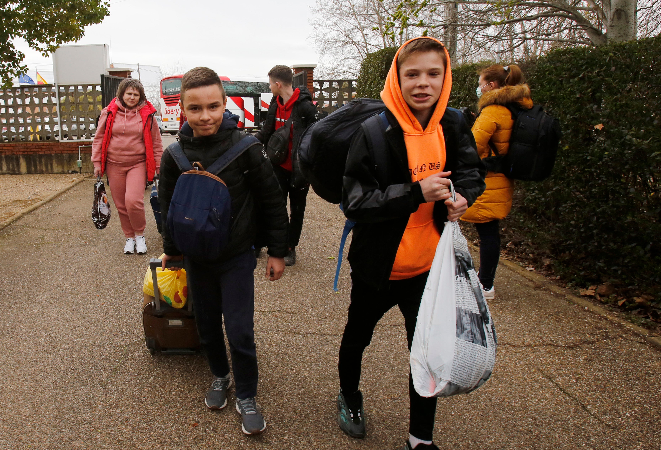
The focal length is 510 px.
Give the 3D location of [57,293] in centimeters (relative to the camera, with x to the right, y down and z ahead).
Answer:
(-250, 62, 461)

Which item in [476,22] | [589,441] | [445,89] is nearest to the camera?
[445,89]

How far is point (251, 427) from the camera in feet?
8.31

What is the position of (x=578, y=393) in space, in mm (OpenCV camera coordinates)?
(1464, 991, 2986)

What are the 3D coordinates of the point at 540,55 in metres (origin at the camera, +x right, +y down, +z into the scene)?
(2.19, -1.76, 5.26)

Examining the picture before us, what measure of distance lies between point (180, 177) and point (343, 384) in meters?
1.29

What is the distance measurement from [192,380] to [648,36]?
16.3 feet

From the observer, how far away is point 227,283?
2525 millimetres

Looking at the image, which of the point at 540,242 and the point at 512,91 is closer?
the point at 512,91

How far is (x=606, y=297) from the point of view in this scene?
430cm

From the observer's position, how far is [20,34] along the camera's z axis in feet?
25.1

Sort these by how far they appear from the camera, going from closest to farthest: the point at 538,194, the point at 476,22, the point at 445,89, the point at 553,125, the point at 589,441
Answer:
the point at 445,89
the point at 589,441
the point at 553,125
the point at 538,194
the point at 476,22

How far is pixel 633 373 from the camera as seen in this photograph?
10.5ft

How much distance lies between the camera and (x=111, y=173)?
5.73m

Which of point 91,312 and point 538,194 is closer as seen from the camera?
point 91,312

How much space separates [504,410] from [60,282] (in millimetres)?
4169

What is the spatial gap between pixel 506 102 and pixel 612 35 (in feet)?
16.8

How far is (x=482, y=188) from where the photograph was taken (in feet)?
7.34

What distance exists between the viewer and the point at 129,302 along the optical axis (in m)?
4.36

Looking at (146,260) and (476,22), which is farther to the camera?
(476,22)

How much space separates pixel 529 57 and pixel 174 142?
4.62 meters

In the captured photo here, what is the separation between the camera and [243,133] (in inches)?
101

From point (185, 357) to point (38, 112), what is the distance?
1243 cm
